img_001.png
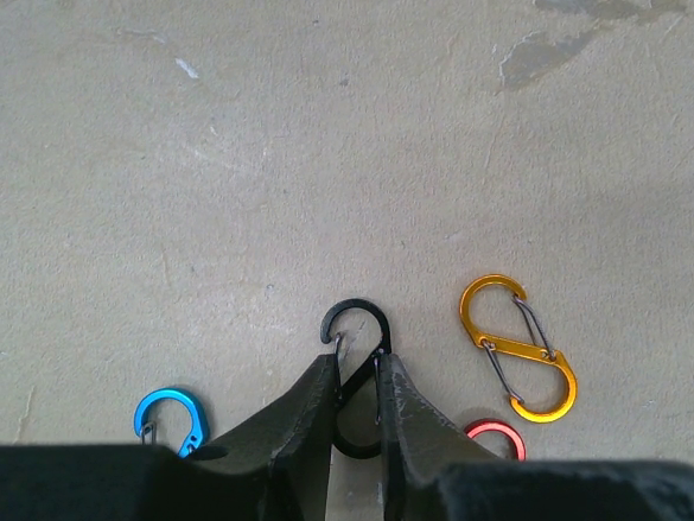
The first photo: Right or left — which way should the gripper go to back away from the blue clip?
right
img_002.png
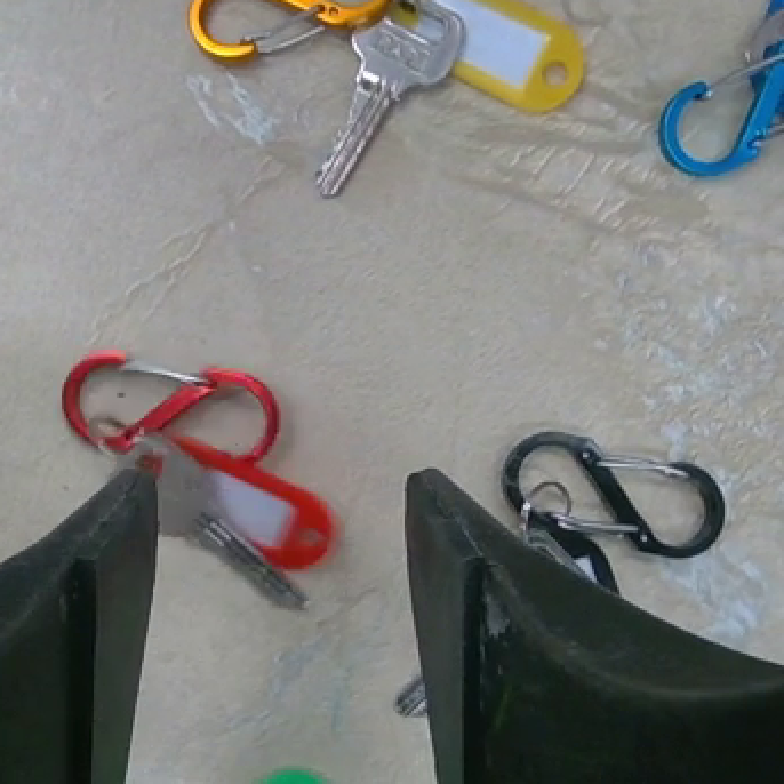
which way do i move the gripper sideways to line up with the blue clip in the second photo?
right
